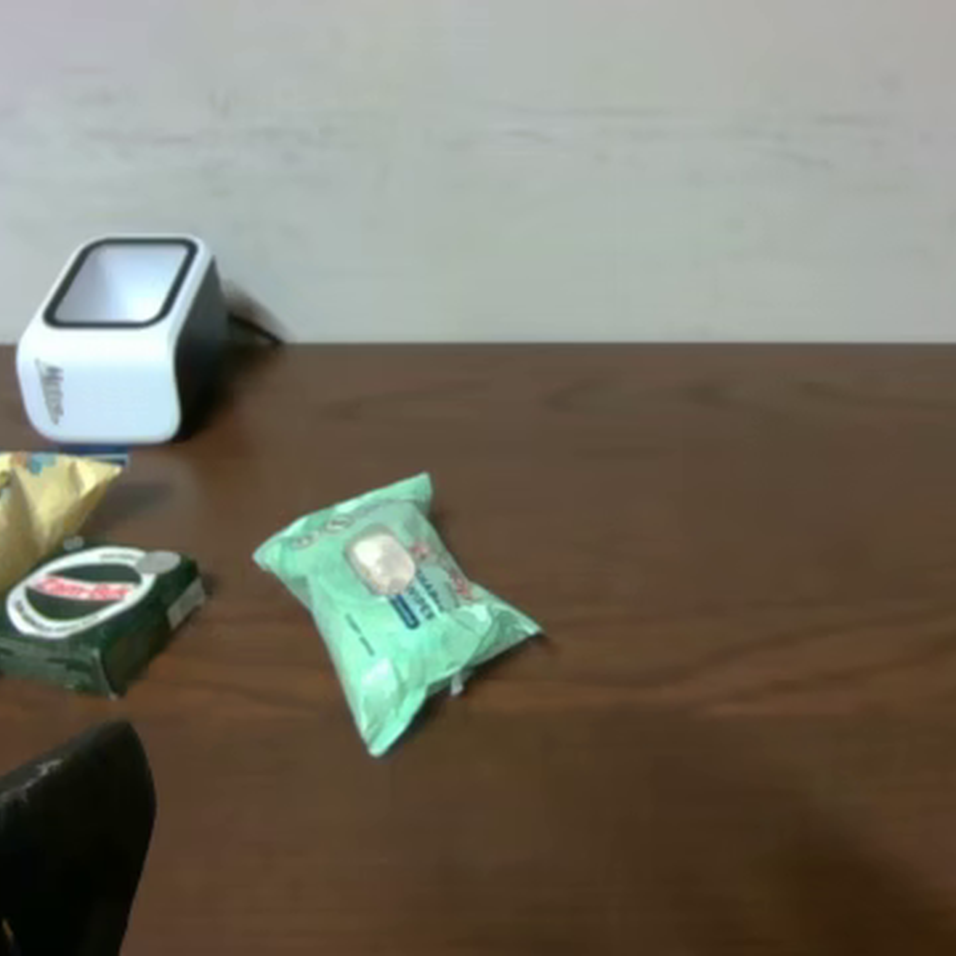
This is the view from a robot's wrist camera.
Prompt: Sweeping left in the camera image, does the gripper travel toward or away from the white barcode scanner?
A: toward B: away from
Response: A: toward

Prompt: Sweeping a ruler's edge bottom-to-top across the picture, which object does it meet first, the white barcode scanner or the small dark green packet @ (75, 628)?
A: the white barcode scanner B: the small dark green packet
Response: B: the small dark green packet

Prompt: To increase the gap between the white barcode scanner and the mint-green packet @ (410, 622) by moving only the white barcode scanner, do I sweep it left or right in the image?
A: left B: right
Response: A: left

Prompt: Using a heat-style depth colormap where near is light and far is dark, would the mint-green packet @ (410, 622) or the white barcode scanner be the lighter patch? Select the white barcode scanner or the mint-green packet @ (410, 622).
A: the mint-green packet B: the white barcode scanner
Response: A: the mint-green packet

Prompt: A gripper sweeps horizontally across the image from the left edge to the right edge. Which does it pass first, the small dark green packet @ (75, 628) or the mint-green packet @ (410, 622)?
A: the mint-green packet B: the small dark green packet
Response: B: the small dark green packet

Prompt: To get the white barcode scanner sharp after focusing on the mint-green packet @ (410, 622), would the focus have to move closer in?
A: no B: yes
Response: A: no

